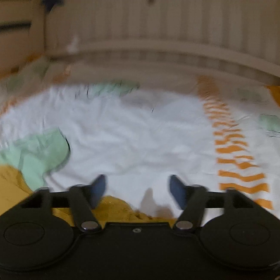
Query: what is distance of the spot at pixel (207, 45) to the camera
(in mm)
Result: 703 mm.
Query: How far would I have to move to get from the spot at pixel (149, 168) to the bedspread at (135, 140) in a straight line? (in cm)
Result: 8.9 cm.
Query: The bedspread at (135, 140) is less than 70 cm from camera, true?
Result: Yes.
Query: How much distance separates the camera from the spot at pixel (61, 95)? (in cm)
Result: 60.9 cm.
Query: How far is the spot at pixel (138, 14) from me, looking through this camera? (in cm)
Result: 74.9 cm.
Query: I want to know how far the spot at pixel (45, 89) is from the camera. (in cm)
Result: 69.6 cm.
